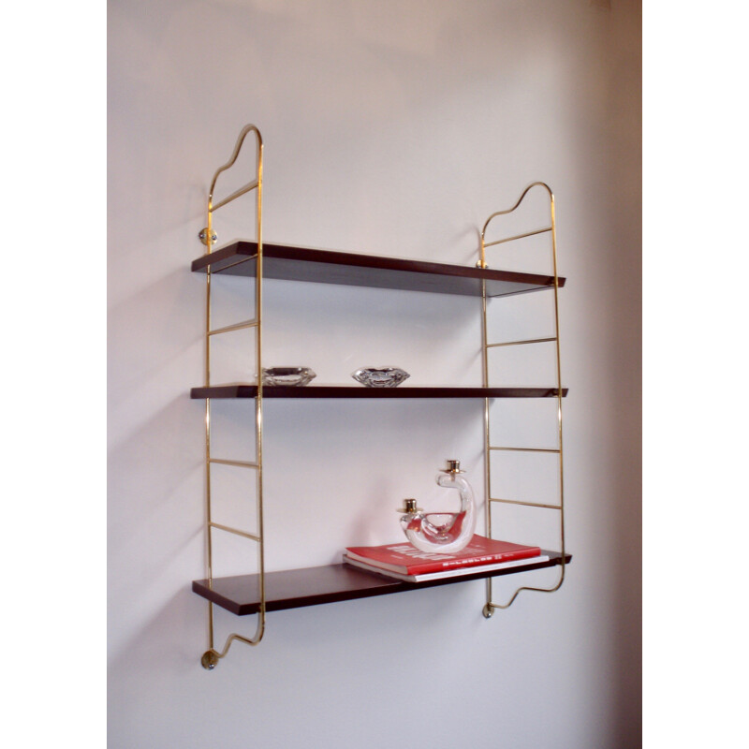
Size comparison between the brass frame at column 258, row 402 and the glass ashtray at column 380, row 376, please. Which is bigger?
In real life, the brass frame.
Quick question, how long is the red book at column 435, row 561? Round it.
1 ft, roughly.
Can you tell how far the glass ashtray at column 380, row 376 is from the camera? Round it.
Maybe 5 ft.
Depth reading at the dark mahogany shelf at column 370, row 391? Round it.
Depth: 5 ft.
